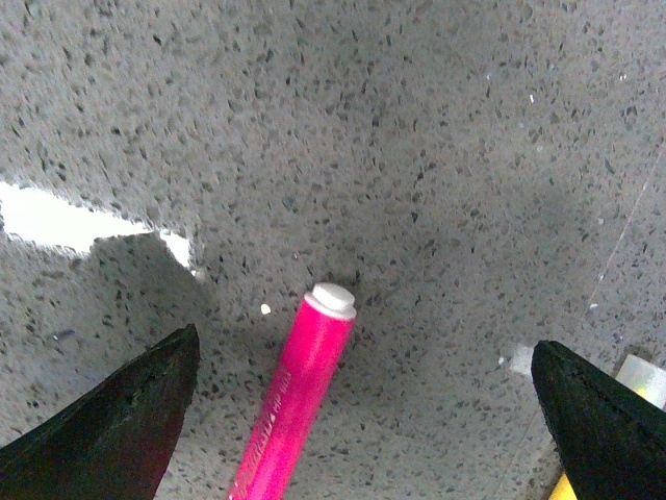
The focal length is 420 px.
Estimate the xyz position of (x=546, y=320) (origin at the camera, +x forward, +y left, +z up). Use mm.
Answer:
(137, -71, -22)

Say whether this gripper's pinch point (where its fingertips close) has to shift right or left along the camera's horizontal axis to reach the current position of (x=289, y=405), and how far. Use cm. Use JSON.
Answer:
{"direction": "left", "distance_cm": 1.9}

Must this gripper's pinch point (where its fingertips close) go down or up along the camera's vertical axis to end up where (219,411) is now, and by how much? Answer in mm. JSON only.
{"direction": "down", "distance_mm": 21}

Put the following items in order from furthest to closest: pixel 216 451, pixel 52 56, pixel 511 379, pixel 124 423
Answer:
pixel 511 379, pixel 216 451, pixel 52 56, pixel 124 423

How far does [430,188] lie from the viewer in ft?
0.386

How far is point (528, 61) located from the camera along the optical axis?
0.118m

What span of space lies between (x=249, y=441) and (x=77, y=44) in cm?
10.9

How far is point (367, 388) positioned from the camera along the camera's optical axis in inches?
4.95

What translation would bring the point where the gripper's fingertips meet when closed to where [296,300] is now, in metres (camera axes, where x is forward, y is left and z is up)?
(0.014, 0.018, 0.010)

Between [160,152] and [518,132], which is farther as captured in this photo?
[518,132]

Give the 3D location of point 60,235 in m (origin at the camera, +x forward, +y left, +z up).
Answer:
(0.097, 0.064, 0.005)

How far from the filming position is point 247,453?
0.387 ft

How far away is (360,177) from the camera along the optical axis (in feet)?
0.368

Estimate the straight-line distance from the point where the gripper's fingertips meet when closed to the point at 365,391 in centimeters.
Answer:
3.2

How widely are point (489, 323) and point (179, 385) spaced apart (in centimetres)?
9.4

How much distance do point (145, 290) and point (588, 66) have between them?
141 millimetres

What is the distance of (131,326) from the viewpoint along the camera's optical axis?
10.5 centimetres

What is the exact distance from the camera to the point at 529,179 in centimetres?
12.5

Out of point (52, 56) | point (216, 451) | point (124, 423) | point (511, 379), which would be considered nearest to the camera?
point (124, 423)

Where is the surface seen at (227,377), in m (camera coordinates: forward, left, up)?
(0.114, 0.029, -0.034)

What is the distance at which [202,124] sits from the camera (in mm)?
100

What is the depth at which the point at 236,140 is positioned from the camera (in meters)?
0.103

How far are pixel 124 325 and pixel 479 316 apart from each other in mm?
102

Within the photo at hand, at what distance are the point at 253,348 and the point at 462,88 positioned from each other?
0.303 feet

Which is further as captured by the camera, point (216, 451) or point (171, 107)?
point (216, 451)

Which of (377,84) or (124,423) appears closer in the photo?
(124,423)

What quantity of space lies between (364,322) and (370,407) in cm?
2.8
